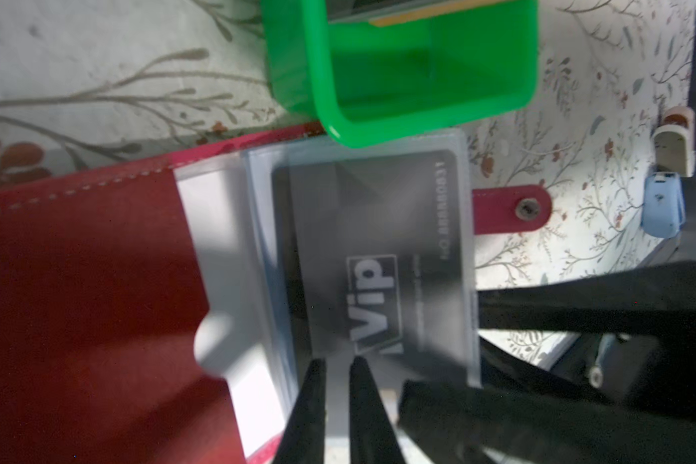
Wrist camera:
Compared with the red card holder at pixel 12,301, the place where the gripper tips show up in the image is lower.
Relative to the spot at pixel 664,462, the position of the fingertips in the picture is higher.
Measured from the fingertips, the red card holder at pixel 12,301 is 77 mm away.
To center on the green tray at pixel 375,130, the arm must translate right.
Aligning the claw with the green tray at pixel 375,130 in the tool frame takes 10 mm to the right and 63 mm up.
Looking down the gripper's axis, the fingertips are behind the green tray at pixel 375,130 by 16 mm.
